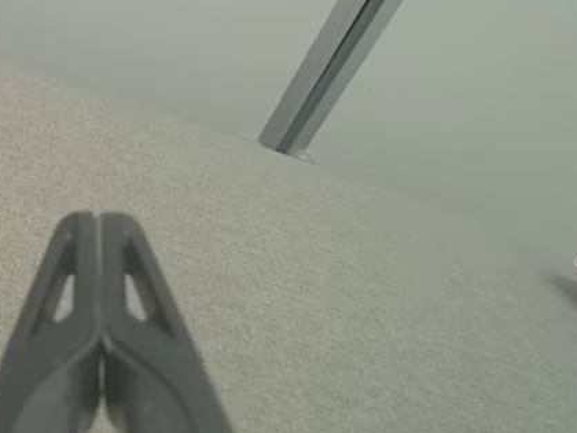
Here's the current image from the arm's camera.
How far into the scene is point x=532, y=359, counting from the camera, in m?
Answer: 0.408 metres.
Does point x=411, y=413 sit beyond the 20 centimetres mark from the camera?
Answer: Yes.
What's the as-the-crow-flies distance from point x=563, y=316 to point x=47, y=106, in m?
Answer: 0.343 metres.
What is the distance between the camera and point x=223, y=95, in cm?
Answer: 76.6 centimetres.
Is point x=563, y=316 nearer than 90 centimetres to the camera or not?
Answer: Yes.
